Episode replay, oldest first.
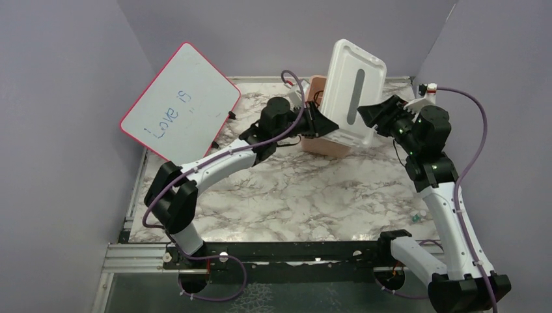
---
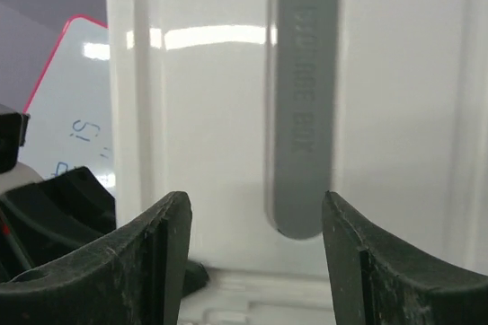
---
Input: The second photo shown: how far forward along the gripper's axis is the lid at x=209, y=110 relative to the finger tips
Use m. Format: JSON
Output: {"answer_m": 0.062}
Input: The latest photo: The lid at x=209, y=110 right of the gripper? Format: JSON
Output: {"answer": false}
